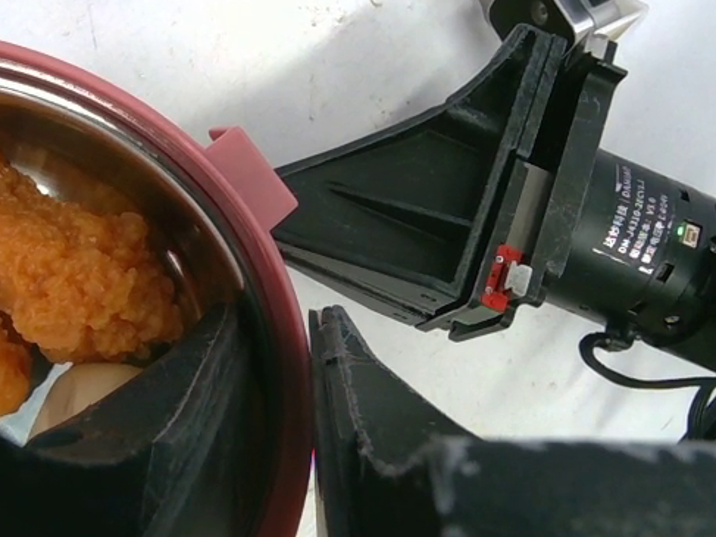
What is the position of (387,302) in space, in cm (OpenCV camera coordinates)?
(0.9, 1.1, 21.2)

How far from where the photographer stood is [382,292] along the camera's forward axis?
0.663ft

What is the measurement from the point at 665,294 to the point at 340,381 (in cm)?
15.0

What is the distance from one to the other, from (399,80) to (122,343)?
0.217m

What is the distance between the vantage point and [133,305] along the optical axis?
13.1 centimetres

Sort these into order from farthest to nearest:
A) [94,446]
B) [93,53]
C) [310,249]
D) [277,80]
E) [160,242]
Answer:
[277,80]
[93,53]
[310,249]
[160,242]
[94,446]

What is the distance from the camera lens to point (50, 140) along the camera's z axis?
0.122m

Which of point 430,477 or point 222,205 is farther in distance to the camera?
point 222,205

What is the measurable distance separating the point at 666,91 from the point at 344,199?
0.266 metres

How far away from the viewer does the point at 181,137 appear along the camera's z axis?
11.2 centimetres

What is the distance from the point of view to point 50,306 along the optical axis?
123 millimetres

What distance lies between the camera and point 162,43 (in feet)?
0.852

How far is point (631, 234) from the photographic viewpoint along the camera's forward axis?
0.203m

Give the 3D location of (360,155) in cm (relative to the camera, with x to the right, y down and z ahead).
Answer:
(0.1, -3.6, 20.3)

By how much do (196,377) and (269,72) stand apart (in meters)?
0.213

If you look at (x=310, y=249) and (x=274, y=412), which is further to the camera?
(x=310, y=249)

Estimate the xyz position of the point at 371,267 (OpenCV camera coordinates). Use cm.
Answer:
(0.3, -0.1, 18.8)

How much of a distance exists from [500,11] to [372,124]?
74mm

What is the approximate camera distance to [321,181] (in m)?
0.198

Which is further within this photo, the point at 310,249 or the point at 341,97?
the point at 341,97

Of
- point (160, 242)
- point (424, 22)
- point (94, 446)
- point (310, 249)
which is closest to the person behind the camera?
point (94, 446)

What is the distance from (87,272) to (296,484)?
5.9 centimetres

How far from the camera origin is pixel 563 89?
20.9cm
